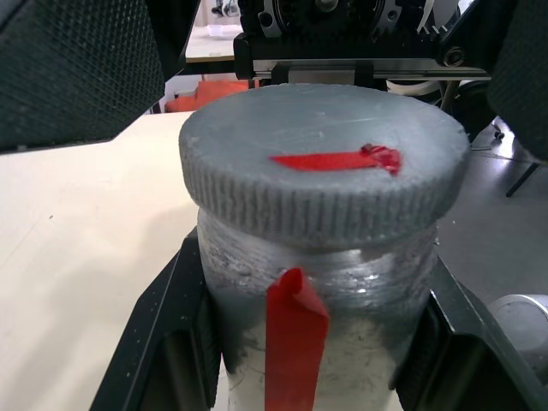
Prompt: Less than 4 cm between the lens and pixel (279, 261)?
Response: no

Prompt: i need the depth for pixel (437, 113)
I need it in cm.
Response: 6.6 cm

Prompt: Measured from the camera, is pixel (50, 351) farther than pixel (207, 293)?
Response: yes

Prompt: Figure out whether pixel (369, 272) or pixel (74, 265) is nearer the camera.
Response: pixel (369, 272)

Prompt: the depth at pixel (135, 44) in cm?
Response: 6.6 cm

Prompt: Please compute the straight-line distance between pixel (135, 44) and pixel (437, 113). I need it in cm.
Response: 6.2 cm

